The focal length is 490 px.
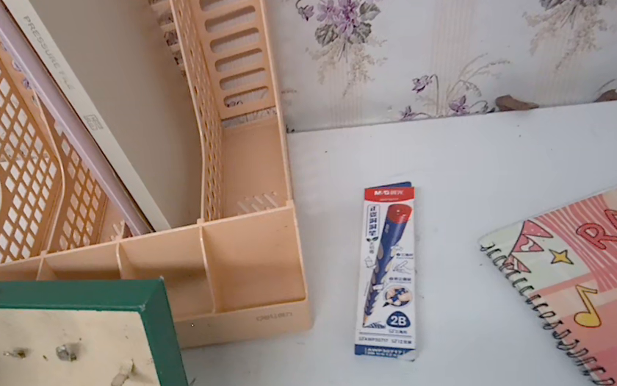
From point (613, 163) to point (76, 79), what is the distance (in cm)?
50.2

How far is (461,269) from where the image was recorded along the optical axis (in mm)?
497

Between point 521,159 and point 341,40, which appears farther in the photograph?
point 341,40

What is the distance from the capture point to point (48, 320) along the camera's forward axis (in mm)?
261

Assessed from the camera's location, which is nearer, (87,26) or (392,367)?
(87,26)

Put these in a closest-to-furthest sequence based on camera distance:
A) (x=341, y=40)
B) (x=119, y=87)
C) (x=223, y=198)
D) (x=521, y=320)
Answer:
(x=119, y=87) < (x=521, y=320) < (x=223, y=198) < (x=341, y=40)

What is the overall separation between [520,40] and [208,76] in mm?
336

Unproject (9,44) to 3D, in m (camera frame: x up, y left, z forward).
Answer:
(0.098, 0.204, 0.319)

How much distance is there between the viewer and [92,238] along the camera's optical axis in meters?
0.55

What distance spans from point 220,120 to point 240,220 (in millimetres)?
258

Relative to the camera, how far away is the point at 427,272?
1.635ft

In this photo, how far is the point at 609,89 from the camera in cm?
67.4

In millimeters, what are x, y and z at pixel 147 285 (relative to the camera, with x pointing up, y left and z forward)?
(-46, 86, 254)

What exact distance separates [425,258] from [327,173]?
6.12 inches

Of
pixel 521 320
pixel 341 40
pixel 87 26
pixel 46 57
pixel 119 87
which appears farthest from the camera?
pixel 341 40

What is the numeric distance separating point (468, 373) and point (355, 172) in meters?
0.25

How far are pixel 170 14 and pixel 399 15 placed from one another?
0.823 feet

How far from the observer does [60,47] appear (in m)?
0.33

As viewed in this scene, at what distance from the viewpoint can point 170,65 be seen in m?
0.58

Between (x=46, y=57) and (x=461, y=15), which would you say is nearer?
(x=46, y=57)

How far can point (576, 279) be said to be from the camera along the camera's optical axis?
474 mm

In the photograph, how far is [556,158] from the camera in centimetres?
58.9

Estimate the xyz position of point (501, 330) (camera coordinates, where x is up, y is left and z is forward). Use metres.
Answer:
(-0.108, -0.150, 0.451)
